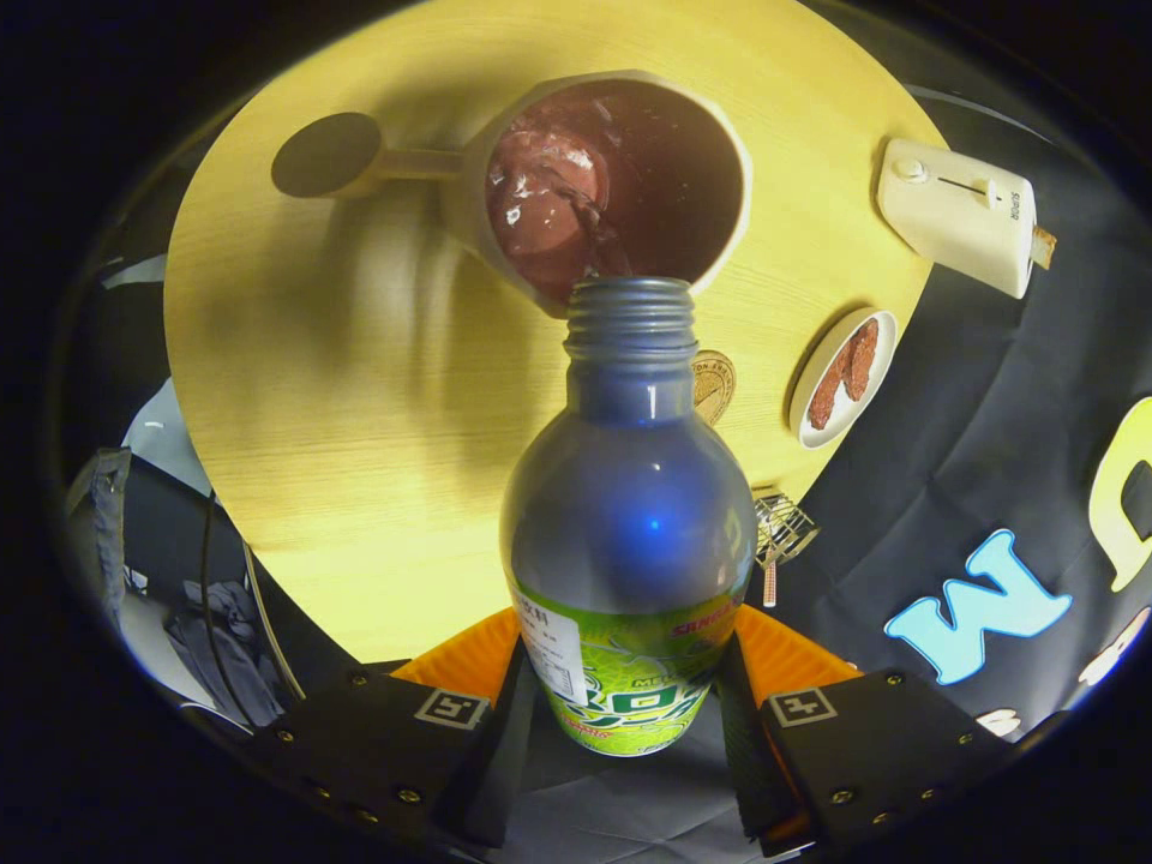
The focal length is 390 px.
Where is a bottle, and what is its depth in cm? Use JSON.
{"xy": [625, 514], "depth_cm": 7.3}
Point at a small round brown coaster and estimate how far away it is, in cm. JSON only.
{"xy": [711, 364], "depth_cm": 28.7}
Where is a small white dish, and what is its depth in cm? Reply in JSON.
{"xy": [844, 412], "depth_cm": 43.7}
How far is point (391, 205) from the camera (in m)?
0.120
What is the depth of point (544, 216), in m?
0.146
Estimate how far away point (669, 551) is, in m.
0.074
